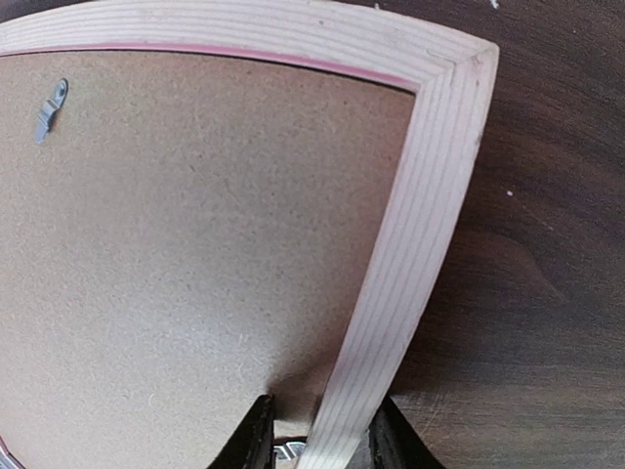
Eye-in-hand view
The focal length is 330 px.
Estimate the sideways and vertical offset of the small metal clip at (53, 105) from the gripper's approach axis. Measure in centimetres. left: 9.1cm / up: 9.4cm
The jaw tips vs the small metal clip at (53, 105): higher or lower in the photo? lower
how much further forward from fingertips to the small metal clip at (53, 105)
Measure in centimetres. approx. 2.9cm
